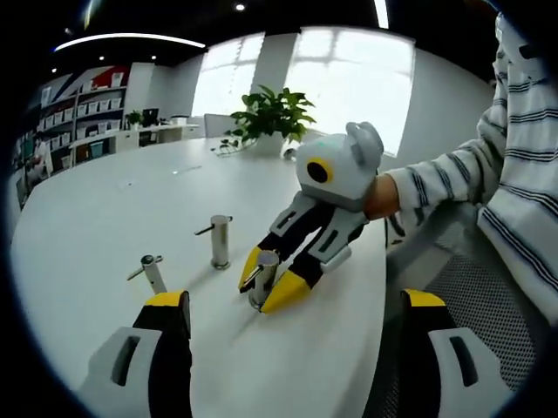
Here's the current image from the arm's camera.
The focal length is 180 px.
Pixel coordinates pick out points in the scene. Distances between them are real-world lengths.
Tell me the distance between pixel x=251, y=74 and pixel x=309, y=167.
348.4 cm
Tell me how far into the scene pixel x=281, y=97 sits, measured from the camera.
78.4 cm
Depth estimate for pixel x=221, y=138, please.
130.1 cm
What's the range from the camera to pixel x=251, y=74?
254.5 cm
